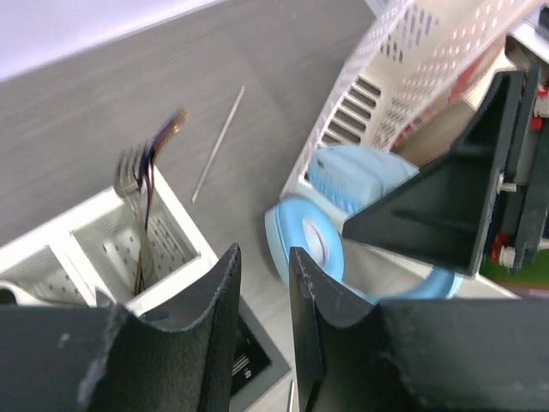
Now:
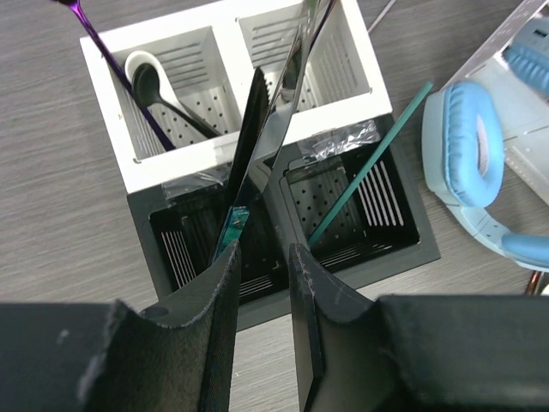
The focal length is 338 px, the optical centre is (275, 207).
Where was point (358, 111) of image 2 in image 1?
[194, 275]
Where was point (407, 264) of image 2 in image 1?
[266, 385]
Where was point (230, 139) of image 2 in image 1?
hidden
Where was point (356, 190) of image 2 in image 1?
hidden
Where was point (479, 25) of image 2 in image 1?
[295, 135]
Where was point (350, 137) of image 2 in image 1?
hidden
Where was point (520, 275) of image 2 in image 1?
hidden
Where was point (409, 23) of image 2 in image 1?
[240, 148]
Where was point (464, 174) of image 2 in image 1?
hidden
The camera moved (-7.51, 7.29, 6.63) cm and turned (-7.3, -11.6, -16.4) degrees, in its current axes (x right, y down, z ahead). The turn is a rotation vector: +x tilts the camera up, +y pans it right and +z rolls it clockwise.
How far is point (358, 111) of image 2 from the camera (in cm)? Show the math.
Same point in image 1: (194, 275)
Lens distortion: small
With the camera's turn undone = (194, 275) rotated by (7.3, 11.6, 16.4) degrees = (255, 215)
Disparity in y = 215 − 111 = 104 px
Pixels from centre = 215 − 207 = 8 px
Depth = (focal length × move down − pixels from centre × move ahead) / disparity = (338 × 7.29 − 8 × 6.63) / 104 = (2464.02 − 53.04) / 104 = 2410.98 / 104 = 23.2 cm
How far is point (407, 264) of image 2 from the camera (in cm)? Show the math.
Same point in image 1: (266, 385)
Lens distortion: small
With the camera's turn undone = (266, 385) rotated by (7.3, 11.6, 16.4) degrees = (291, 334)
Disparity in x = 291 − 407 = -116 px
Pixels from centre = 291 − 275 = 16 px
Depth = (focal length × move right − pixels from centre × move ahead) / disparity = (338 × (-7.51) − 16 × 6.63) / (-116) = (-2538.38 − 106.08) / (-116) = -2644.46 / (-116) = 22.8 cm
